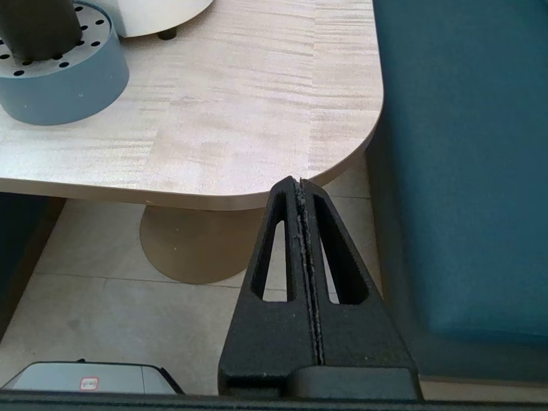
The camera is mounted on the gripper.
Estimate depth: the spot at pixel (313, 17).
around 39.9 cm
Say the depth of the spot at pixel (228, 152).
around 29.2 cm
How far from the camera would you say the spot at pixel (23, 133) is?
around 30.7 cm
Distance of the spot at pixel (528, 368) from the lens?
around 65.7 cm
how far is the spot at pixel (23, 133) from the spot at pixel (176, 125) in real life
around 13.1 cm
which of the spot at pixel (176, 125) and the spot at pixel (407, 234) does the camera see from farther away
the spot at pixel (407, 234)
The spot at pixel (426, 218) is how far from the camera?
around 61.1 cm
